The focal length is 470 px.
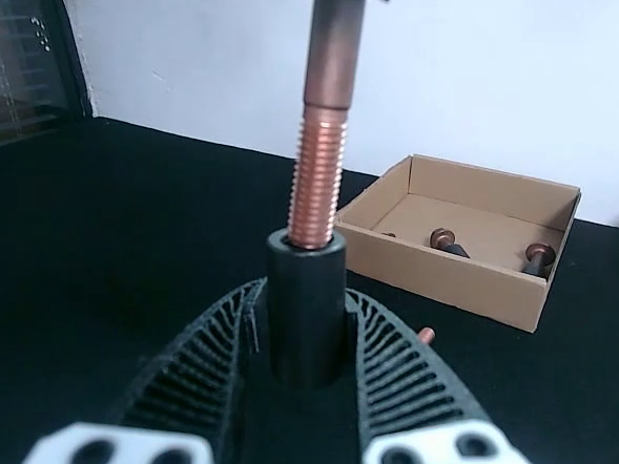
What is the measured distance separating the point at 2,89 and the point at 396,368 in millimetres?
714

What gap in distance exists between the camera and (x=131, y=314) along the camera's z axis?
34.1 centimetres

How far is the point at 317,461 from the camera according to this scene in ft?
0.790

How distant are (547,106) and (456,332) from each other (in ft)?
0.732

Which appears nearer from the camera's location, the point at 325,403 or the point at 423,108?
the point at 325,403

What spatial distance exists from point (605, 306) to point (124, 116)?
0.622 metres

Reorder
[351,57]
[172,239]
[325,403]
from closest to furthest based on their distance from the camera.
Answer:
[351,57] < [325,403] < [172,239]

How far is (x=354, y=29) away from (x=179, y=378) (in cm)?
7.6

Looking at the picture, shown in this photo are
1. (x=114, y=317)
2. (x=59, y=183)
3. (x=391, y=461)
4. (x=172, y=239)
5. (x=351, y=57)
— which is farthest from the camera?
(x=59, y=183)

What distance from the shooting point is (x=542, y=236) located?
390 millimetres

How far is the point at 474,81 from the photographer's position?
422 millimetres

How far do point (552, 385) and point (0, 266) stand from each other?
1.371 feet

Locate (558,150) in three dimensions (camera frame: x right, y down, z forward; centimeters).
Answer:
(22.0, -7.2, 41.1)

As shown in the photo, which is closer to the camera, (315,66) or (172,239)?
(315,66)

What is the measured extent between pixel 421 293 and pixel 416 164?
0.153 meters

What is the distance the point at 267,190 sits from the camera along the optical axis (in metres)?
0.508

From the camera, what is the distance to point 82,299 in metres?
0.358

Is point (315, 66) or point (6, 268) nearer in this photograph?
point (315, 66)

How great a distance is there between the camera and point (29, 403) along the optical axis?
0.278 metres

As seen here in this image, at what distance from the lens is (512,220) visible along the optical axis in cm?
41.1

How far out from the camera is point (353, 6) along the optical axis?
3.69 inches

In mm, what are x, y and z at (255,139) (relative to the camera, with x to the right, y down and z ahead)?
(-65, -113, 576)

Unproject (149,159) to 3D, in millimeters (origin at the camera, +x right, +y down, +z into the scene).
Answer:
(-196, -90, 592)
